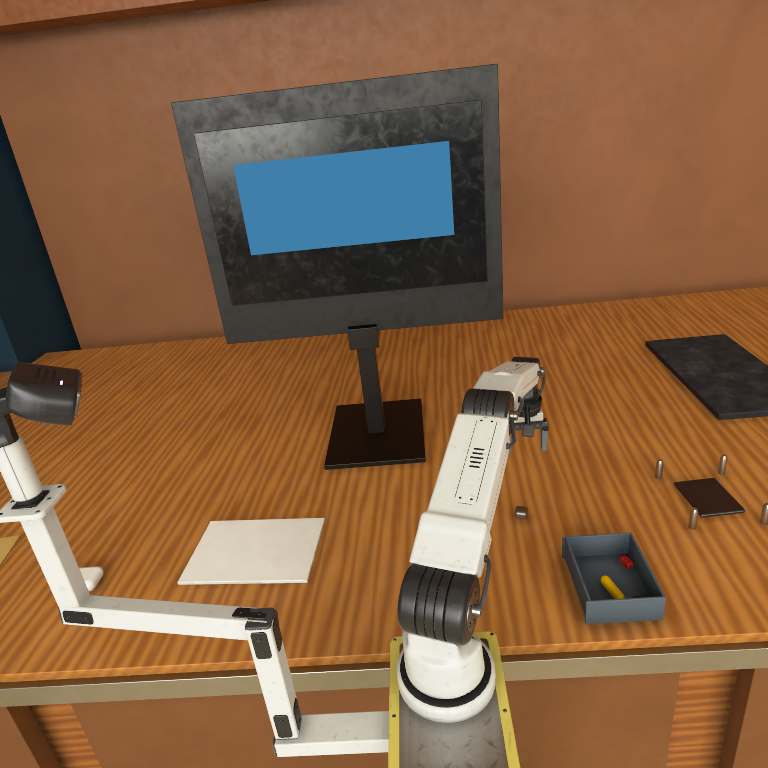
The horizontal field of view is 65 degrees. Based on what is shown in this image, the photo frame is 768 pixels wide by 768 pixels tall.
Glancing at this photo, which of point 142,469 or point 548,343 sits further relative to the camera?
point 548,343

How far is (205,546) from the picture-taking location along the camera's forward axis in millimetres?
1410

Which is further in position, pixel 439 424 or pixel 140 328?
pixel 140 328

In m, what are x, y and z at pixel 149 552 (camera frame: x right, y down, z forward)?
(-0.554, 0.398, 1.425)

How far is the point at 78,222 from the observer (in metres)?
2.76

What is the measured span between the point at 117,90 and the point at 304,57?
801 millimetres

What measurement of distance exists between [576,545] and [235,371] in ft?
5.07

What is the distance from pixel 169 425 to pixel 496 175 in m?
1.30

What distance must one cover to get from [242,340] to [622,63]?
6.399 ft

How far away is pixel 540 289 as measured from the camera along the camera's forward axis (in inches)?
111.99

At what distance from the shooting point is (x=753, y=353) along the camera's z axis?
2037mm

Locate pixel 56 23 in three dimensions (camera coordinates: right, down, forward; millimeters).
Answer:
(-1269, -1397, 2336)

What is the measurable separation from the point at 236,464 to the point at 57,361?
4.763 ft

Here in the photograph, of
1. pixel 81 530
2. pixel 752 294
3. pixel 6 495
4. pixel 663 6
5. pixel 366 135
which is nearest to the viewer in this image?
pixel 366 135

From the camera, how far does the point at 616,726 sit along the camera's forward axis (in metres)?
1.16

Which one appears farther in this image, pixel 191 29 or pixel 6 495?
pixel 191 29

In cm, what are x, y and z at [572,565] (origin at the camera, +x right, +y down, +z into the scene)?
(37.3, 35.9, 119.3)

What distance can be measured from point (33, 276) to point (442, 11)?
2128 mm

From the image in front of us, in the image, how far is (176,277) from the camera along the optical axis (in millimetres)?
2862

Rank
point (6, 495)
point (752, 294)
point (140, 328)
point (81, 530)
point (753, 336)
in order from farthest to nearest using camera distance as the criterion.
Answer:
point (140, 328) > point (752, 294) > point (753, 336) > point (6, 495) > point (81, 530)

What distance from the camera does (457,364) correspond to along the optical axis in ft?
7.26

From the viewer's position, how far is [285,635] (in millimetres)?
1157

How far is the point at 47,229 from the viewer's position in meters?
2.78
